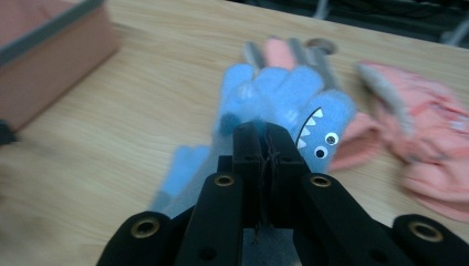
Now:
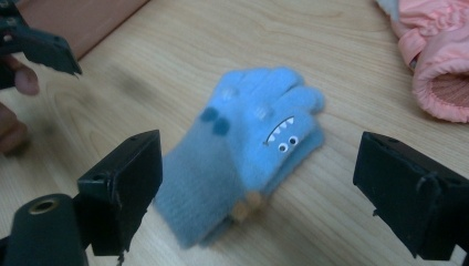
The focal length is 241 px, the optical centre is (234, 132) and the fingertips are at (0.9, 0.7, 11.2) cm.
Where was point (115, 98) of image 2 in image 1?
[59, 180]
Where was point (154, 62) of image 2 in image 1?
[96, 142]
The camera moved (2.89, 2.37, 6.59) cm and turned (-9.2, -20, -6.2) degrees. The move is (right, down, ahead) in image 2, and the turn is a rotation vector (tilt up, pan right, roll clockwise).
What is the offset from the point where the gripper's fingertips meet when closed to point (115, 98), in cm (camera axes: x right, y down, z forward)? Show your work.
Match in image 1: (59, 180)
Lens distortion: small
Corrected for the turn = (59, 180) rotated by (9.2, 20, 6.2) degrees = (165, 124)
Shift in x = 165 - 115 = 50 px
Pixels from centre = 165 - 234 = -69 px
Depth = (focal length * move right - pixels from centre * move ahead) / shift = (241 * 2.89 - (-69) * 6.59) / 50 = (696.49 - (-454.71)) / 50 = 1151.2 / 50 = 23.0 cm
Right of the camera = (x - centre x) * depth / focal length = (115 - 234) * 23.0 / 241 = -11.4 cm
Down from the camera = (y - centre y) * depth / focal length = (98 - 132) * 23.0 / 241 = -3.2 cm
From the fingertips = (right, down, depth) - fingertips = (-11.4, -3.2, 23.0) - (0.9, 0.7, 11.2) = (-12.3, -3.9, 11.8) cm
Is that point where the fingertips would close? no
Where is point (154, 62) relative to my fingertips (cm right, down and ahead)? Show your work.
Match in image 1: (96, 142)
Lens distortion: small
Corrected for the turn = (96, 142) rotated by (9.2, 20, 6.2) degrees = (193, 95)
Shift in x = 193 - 154 = 39 px
Pixels from centre = 193 - 234 = -41 px
Depth = (focal length * move right - pixels from centre * move ahead) / shift = (241 * 2.89 - (-41) * 6.59) / 39 = (696.49 - (-270.19)) / 39 = 966.68 / 39 = 24.8 cm
Right of the camera = (x - centre x) * depth / focal length = (154 - 234) * 24.8 / 241 = -8.2 cm
Down from the camera = (y - centre y) * depth / focal length = (62 - 132) * 24.8 / 241 = -7.2 cm
From the fingertips = (right, down, depth) - fingertips = (-8.2, -7.2, 24.8) - (0.9, 0.7, 11.2) = (-9.1, -7.9, 13.6) cm
Is that point where the fingertips would close? no
